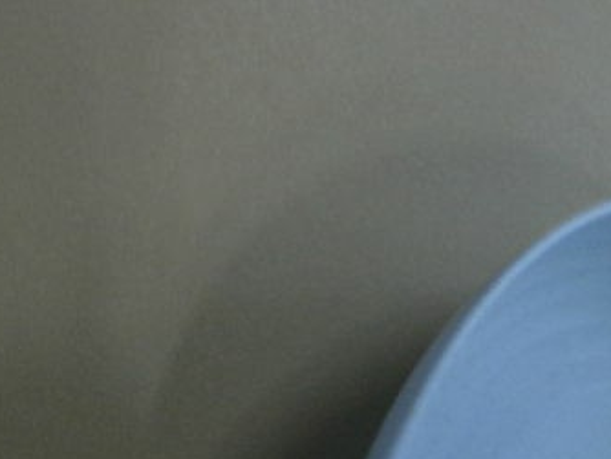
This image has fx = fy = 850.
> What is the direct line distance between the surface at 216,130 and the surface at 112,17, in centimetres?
A string stretched from the surface at 216,130 to the surface at 112,17 would measure 3.6 cm.
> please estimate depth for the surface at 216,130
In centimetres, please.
The surface at 216,130 sits 20.6 cm from the camera.
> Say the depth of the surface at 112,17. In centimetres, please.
Seen from the camera, the surface at 112,17 lies at a depth of 19.8 cm.
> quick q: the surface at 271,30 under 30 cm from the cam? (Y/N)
Y
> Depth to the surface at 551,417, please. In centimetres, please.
The distance between the lens and the surface at 551,417 is 22.3 cm.
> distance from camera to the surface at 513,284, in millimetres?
Looking through the camera, the surface at 513,284 is about 213 mm away.
